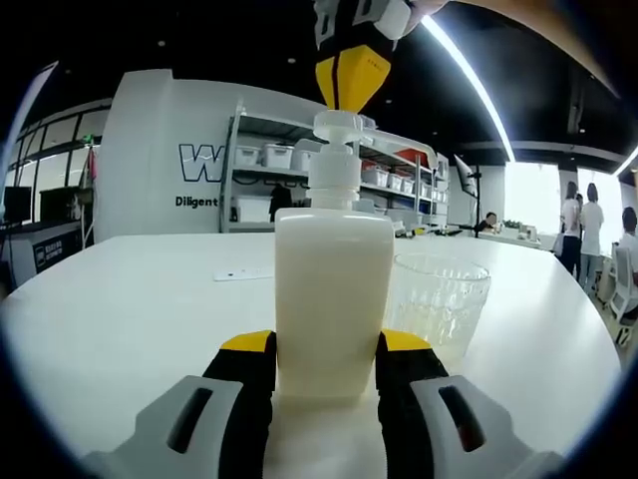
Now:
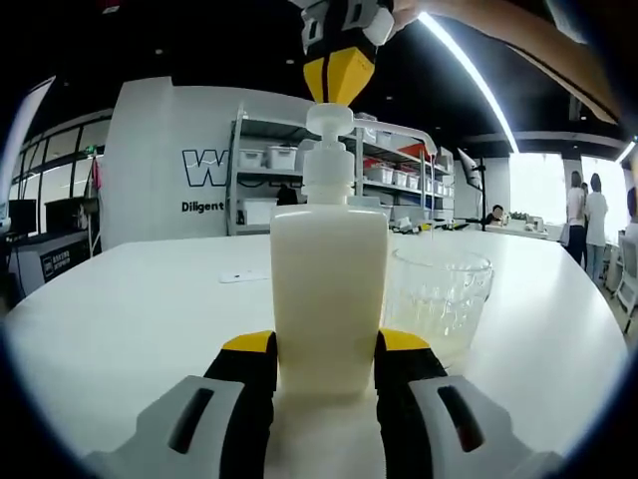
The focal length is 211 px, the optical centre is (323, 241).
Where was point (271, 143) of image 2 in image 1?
[268, 141]
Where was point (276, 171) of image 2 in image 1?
[271, 169]
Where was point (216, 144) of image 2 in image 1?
[213, 139]
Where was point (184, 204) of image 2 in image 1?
[178, 198]
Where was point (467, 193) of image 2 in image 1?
[461, 199]
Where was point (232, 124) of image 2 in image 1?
[230, 120]
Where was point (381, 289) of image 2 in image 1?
[384, 296]
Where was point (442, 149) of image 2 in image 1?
[438, 154]
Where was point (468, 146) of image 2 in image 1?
[464, 152]
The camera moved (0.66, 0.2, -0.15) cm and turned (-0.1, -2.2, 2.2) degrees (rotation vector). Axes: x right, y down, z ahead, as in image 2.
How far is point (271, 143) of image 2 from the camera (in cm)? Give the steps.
Match in image 1: (268, 141)
Lens distortion: too large to triangulate
Depth ~ 240.1 cm
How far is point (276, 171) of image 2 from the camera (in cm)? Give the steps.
Match in image 1: (271, 169)
Lens distortion: small
Without the rotation = (271, 169) rotated by (0.1, 2.2, -2.2) degrees = (277, 171)
Parallax in x = 277 - 276 = 1 px, too small to triangulate
Depth ~ 201.0 cm
